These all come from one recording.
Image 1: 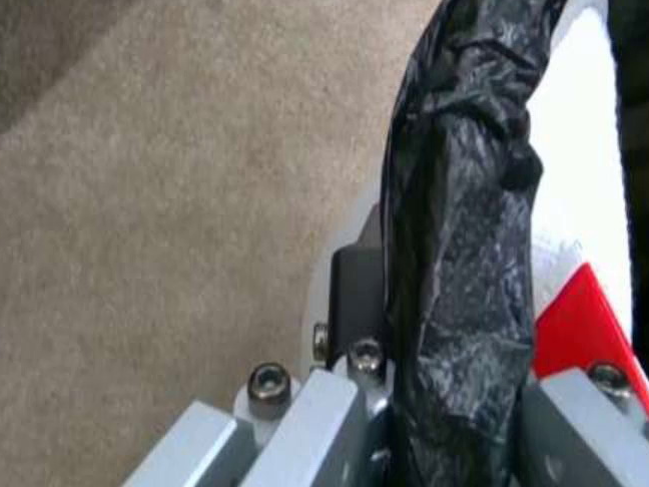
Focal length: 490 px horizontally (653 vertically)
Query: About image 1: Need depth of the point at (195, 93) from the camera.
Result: Approximately 48.1 cm.
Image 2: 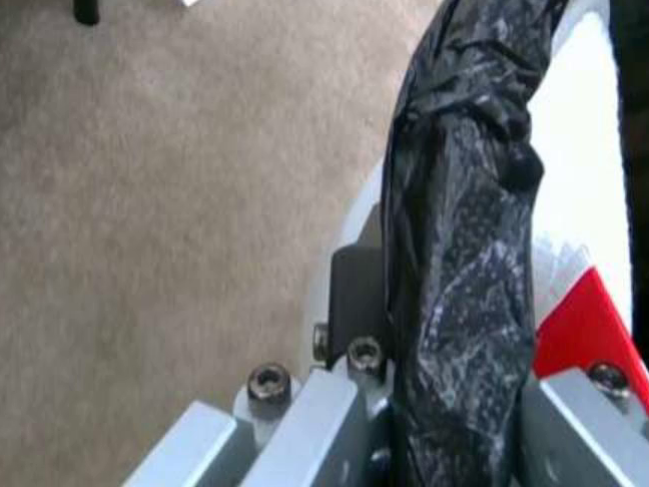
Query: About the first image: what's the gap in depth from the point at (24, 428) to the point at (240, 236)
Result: Close to 10.0 cm.
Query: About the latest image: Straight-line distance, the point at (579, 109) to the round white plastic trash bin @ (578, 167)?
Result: Roughly 1.4 cm in a straight line.
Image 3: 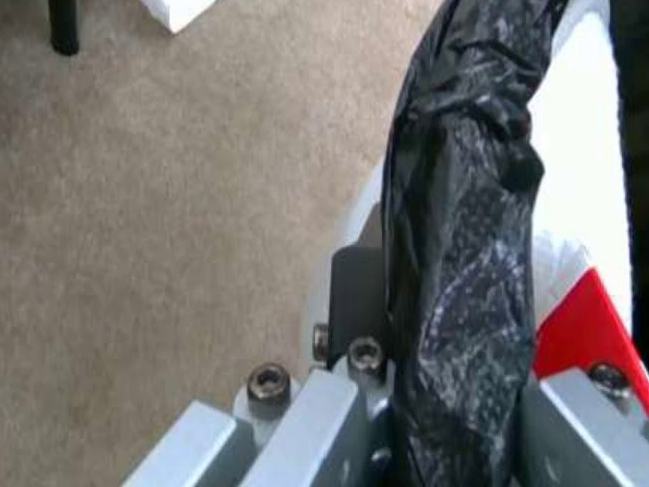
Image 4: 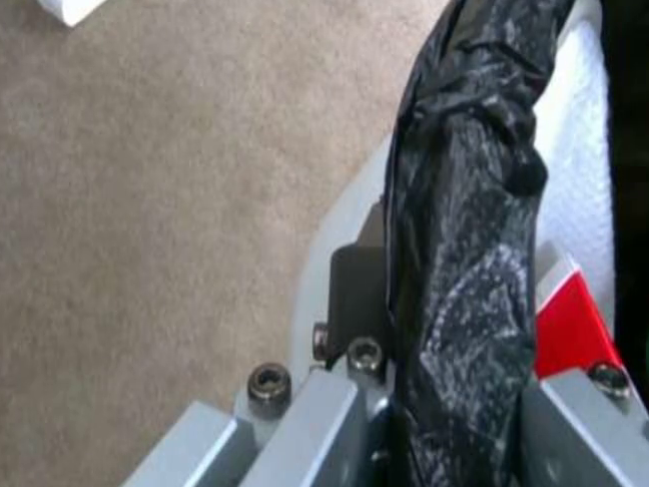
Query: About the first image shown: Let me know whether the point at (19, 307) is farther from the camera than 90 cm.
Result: No
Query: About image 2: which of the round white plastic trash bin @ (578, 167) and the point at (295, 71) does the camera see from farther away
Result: The point at (295, 71) lies farther out.
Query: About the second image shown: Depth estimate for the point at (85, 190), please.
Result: Roughly 48.9 cm from the viewpoint.
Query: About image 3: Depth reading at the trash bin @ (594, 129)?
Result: 14.9 cm.
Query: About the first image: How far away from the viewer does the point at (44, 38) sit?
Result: 43.9 cm.
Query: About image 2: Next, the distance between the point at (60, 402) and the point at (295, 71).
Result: They're about 39.0 cm apart.
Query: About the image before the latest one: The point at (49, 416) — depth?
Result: About 40.8 cm from the camera.
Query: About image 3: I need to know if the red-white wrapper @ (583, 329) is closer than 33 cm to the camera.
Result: Yes
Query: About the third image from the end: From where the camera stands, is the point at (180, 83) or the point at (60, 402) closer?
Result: It's the point at (60, 402).
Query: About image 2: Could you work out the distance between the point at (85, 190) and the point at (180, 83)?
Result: 14.6 cm
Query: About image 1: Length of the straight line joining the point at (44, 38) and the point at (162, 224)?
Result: roughly 16.0 cm
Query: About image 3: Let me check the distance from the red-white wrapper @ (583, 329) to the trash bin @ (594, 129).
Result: Around 4.8 cm.
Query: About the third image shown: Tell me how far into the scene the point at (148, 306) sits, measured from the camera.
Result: Roughly 46.5 cm from the viewpoint.
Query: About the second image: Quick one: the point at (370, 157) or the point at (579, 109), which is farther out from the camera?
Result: The more distant is the point at (370, 157).
